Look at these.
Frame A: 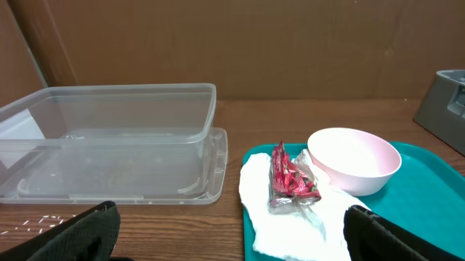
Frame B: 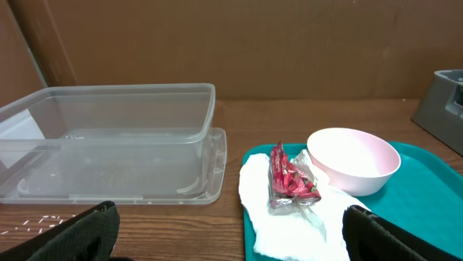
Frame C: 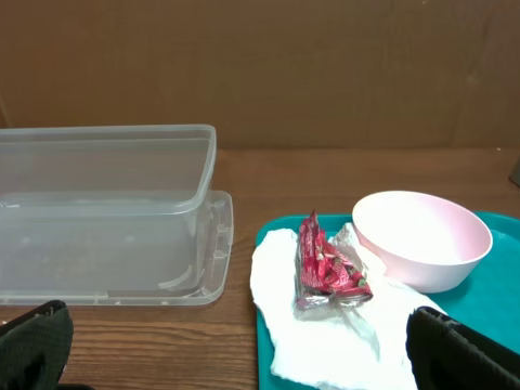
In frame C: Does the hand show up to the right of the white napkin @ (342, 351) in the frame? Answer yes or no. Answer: No.
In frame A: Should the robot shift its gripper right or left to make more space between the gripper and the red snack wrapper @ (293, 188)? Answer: Left.
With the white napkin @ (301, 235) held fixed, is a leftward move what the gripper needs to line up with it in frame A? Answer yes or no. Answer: No.
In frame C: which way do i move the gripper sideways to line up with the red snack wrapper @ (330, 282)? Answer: Right.
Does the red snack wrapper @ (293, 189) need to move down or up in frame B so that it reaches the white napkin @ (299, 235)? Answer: Down.
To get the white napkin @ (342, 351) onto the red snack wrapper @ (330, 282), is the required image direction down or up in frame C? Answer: Up.
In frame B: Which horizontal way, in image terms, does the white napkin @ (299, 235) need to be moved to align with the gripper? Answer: Left.
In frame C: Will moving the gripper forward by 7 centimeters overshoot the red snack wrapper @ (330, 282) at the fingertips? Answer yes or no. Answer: No.
